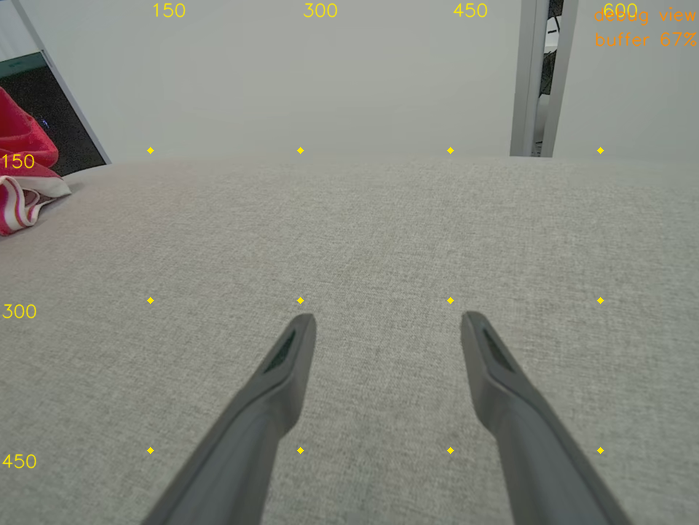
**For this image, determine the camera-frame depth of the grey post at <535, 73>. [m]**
0.509 metres

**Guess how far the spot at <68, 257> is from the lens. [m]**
0.274 metres

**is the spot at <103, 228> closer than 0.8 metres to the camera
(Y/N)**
Y

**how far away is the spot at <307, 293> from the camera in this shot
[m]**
0.186 metres

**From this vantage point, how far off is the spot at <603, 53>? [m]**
0.460 metres

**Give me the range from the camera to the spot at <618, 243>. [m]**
0.174 metres

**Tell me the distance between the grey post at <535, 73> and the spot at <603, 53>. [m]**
0.085 metres

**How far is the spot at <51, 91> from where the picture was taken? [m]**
1.560 metres

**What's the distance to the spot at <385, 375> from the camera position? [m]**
0.136 metres

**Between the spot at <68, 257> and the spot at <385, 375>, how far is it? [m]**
0.260 metres

